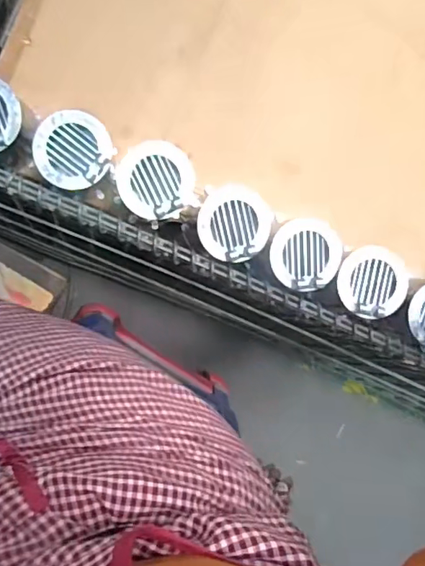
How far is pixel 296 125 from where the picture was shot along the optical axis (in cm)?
75.3

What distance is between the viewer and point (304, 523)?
1.09 meters

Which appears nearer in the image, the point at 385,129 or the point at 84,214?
the point at 84,214

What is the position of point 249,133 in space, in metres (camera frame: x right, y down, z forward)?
(0.051, -0.212, 0.749)

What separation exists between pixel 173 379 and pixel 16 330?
49.6 cm

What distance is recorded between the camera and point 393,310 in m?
0.64

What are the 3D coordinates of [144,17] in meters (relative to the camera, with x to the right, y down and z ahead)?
(-0.095, -0.359, 0.711)

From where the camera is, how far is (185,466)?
14.63 inches

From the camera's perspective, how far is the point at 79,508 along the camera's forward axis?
1.067 feet

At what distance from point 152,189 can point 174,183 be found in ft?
0.09

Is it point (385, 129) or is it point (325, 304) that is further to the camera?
point (385, 129)

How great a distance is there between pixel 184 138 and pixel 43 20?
0.770 feet

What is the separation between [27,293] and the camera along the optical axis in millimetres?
948

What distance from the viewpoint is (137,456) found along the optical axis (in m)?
0.37

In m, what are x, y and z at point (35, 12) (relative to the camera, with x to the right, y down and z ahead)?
(-0.230, -0.348, 0.668)

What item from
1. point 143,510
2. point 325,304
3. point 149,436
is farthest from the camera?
point 325,304

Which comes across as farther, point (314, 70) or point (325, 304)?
point (314, 70)

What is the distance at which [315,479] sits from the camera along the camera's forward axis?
112.2 centimetres

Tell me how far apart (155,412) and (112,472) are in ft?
0.26

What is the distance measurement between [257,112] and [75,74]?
256 mm

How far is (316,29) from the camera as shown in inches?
28.61

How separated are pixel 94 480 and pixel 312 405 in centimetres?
89.3

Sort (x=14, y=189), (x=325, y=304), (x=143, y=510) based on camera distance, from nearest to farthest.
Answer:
(x=143, y=510), (x=14, y=189), (x=325, y=304)
